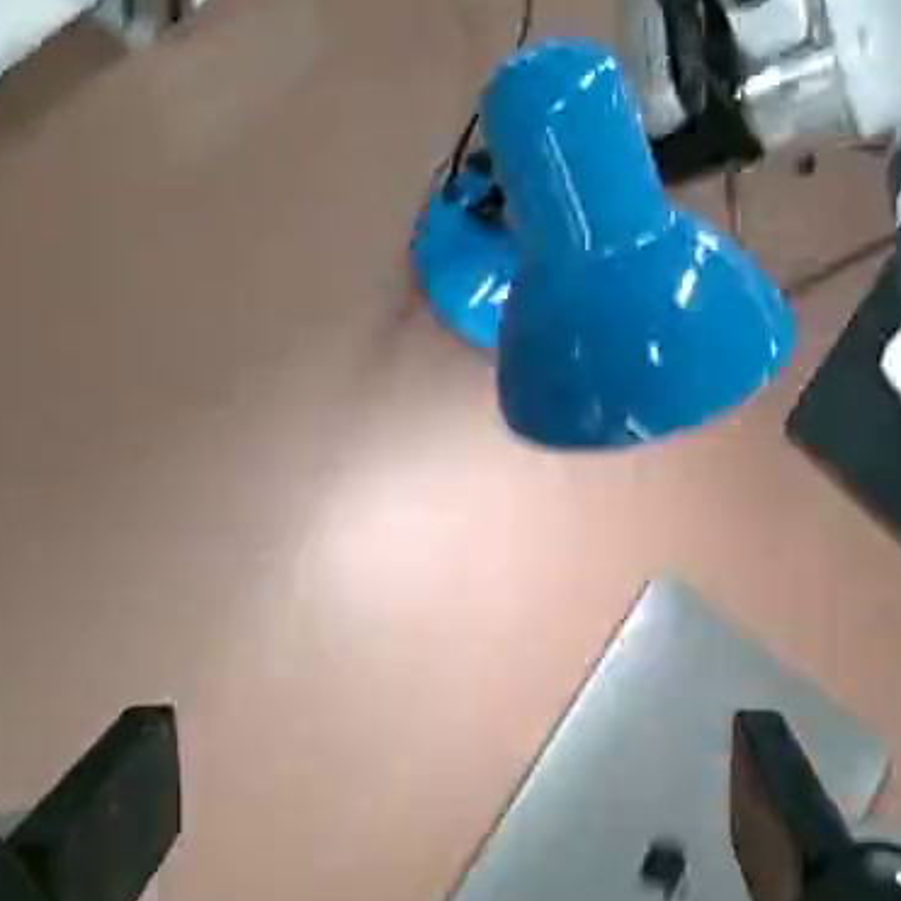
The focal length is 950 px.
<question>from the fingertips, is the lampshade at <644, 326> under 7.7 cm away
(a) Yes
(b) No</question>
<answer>b</answer>
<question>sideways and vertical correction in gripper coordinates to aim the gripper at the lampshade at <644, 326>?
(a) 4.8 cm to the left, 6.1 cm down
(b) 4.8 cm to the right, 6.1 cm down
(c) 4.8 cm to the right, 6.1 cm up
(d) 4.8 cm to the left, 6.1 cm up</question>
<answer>c</answer>
